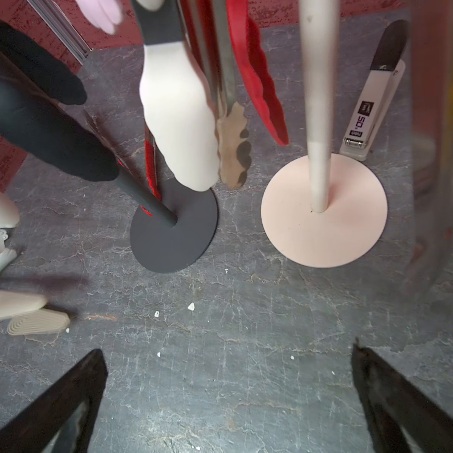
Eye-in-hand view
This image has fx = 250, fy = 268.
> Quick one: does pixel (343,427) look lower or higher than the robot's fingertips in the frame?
lower
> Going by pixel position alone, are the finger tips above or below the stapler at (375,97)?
below
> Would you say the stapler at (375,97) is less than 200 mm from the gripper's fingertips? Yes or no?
no
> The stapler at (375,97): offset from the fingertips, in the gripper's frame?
right: 167 mm, up: 76 mm, forward: 256 mm
